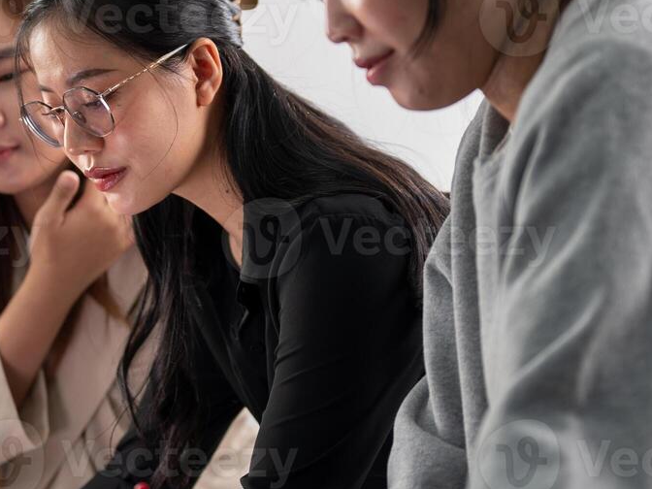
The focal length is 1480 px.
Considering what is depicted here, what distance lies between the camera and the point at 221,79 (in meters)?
1.55

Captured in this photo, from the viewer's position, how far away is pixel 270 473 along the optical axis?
1.30 m

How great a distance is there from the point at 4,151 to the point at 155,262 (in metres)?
0.48

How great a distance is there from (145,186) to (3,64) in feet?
2.28

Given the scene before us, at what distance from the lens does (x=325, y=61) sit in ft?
10.1

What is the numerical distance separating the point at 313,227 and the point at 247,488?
0.26 meters

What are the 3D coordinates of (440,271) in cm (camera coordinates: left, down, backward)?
(-8, 2, -112)

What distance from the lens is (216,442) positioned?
1.76m

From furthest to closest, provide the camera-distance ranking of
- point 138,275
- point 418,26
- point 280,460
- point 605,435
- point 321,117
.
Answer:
1. point 138,275
2. point 321,117
3. point 280,460
4. point 418,26
5. point 605,435

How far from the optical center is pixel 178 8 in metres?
1.52

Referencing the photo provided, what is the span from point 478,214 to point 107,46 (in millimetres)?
661

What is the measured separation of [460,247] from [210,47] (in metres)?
0.60

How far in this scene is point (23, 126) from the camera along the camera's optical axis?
209 cm

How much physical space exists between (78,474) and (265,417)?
78 centimetres

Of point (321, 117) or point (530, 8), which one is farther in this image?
point (321, 117)

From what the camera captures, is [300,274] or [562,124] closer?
[562,124]

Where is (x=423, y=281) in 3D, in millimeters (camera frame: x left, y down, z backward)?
(-81, 31, -1244)

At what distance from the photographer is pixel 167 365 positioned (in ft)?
5.59

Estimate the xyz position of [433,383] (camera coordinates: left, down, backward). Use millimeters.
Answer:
(-78, 102, -1096)

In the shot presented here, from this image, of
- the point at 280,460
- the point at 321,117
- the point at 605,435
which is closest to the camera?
the point at 605,435

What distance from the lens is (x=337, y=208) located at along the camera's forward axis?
56.0 inches

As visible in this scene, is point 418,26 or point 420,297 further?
point 420,297

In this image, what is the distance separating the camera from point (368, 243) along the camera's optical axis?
55.0 inches
